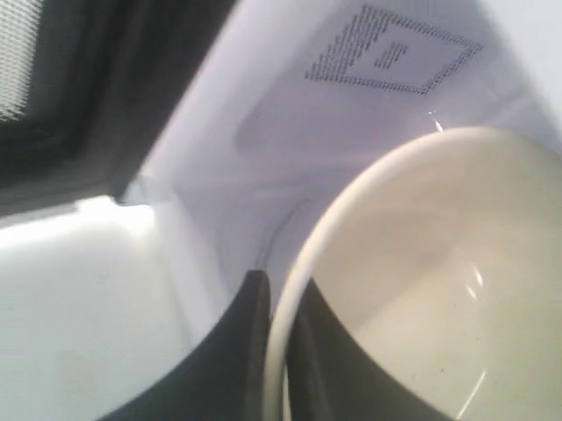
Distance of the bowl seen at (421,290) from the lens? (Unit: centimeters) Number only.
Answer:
15.7
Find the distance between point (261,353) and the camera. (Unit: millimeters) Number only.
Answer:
80
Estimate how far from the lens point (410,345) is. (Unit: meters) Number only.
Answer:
0.155
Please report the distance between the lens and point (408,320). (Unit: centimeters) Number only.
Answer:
15.6
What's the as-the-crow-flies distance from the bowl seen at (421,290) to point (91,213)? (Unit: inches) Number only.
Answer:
7.8
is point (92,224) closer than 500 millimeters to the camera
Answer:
yes
